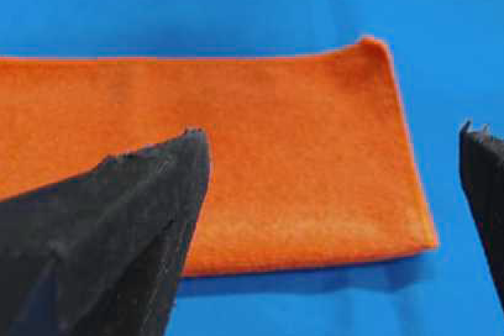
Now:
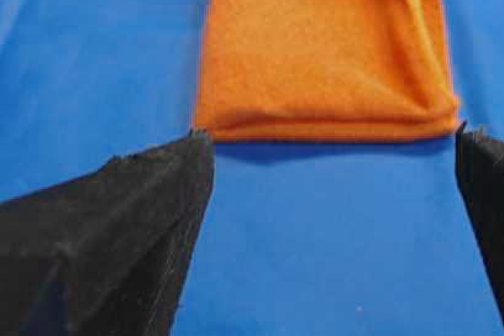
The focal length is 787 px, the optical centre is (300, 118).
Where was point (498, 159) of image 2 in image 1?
on the gripper
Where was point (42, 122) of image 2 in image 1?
out of view
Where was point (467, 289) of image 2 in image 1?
out of view
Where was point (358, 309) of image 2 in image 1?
out of view
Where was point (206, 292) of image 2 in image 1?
out of view
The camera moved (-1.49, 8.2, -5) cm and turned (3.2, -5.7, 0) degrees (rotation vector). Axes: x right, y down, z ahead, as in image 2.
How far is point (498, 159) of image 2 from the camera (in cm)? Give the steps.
Same point in image 1: it moves with the camera, so can't triangulate
Depth by eye: about 13.2 cm
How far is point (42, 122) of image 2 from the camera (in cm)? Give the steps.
Same point in image 1: out of view, so can't triangulate
Depth by eye: about 42.4 cm
